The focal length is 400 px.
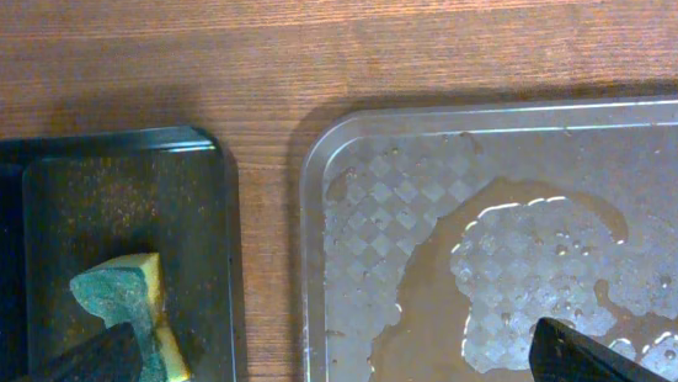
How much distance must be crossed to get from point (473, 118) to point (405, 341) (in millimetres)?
159

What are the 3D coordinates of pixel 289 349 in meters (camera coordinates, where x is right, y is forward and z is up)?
(-0.035, 0.280, -0.112)

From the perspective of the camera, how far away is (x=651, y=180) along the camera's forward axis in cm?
25.9

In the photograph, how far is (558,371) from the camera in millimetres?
81

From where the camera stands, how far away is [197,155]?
292 mm

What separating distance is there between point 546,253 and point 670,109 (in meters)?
0.121

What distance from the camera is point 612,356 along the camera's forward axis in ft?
0.229

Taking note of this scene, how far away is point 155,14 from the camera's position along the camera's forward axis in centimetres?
30.3

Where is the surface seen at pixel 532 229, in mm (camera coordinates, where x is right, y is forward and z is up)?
(129, 265, -26)

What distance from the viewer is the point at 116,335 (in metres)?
0.087

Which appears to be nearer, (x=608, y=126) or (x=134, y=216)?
(x=608, y=126)

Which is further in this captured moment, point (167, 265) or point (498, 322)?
point (167, 265)

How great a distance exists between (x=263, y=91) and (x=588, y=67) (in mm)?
223

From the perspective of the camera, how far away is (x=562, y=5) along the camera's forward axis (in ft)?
0.889

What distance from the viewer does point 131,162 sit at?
0.978 ft

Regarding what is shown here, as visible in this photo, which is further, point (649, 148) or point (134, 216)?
point (134, 216)

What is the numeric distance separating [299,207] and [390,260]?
74mm
